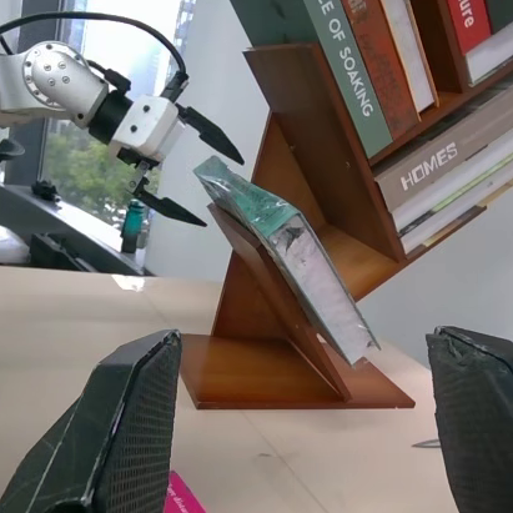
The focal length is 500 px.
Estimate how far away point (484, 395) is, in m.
0.08
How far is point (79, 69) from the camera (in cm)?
42.4
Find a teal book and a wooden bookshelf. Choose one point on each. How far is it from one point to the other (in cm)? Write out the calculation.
Teal book: pixel (281, 227), depth ≈ 35.6 cm
Wooden bookshelf: pixel (283, 361), depth ≈ 56.8 cm
Gap in the image plane ≈ 12.5 cm
Depth gap = 56.8 - 35.6 = 21.2 cm
Distance = √(gap in the image plane² + depth gap²) = √(12.5² + 21.2²) = 24.6 cm
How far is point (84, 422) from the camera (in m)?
0.07
